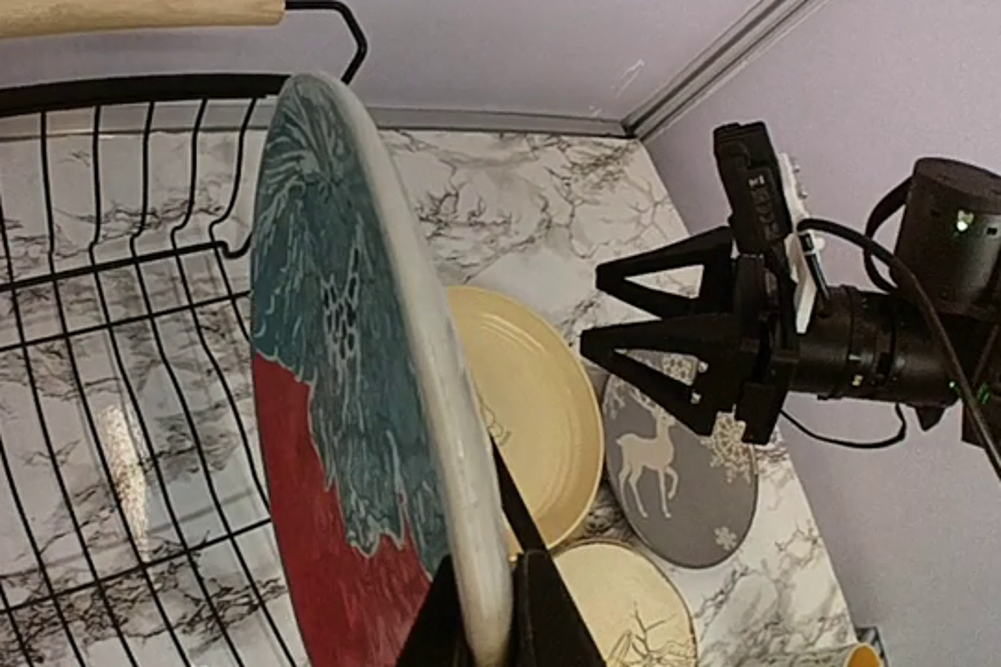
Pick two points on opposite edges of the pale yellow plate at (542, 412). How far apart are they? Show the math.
Real span ≈ 18.2 cm
Opposite edges: (481, 289), (589, 506)
Apparent span = √((589 - 481)² + (506 - 289)²) = 242 px
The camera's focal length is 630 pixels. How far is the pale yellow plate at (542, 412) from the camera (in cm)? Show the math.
Distance from the camera = focal length × real span / apparent span = 630 × 18.2 / 242 = 47.4 cm
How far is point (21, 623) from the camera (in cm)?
22.2
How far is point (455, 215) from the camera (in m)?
0.53
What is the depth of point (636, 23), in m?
0.59
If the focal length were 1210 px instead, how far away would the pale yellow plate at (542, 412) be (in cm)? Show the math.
Distance from the camera = focal length × real span / apparent span = 1210 × 18.2 / 242 = 91.0 cm
